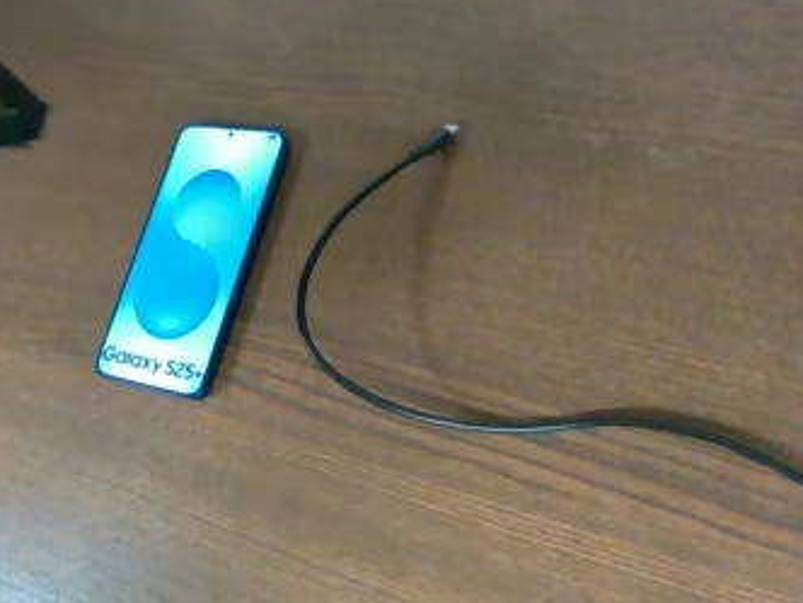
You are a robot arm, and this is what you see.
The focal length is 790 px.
<question>Please estimate the real-world length of the phone, taking its longest visible dimension. Measure in centimetres. Digits only.</question>
<answer>15.7</answer>
<question>Where along the depth axis is the phone, counting from the camera? Measure in centimetres. Digits only.</question>
<answer>43.1</answer>
